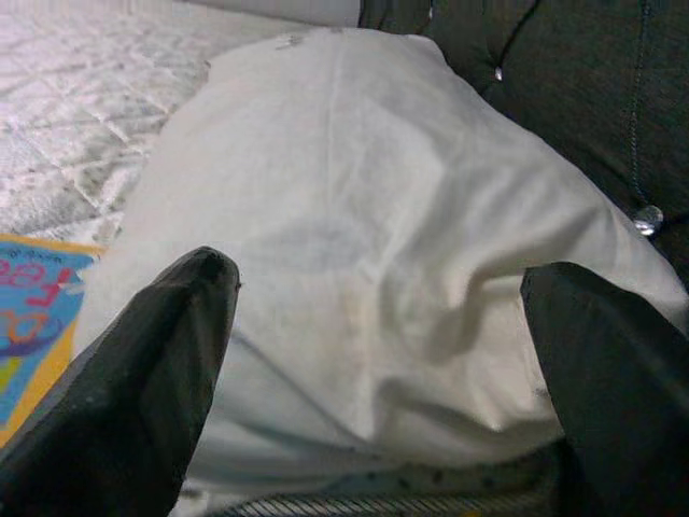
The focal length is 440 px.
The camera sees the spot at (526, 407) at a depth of 17.0 centimetres.
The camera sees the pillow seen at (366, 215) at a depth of 21.8 centimetres.
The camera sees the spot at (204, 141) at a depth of 30.6 centimetres.
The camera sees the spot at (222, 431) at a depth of 21.3 centimetres.
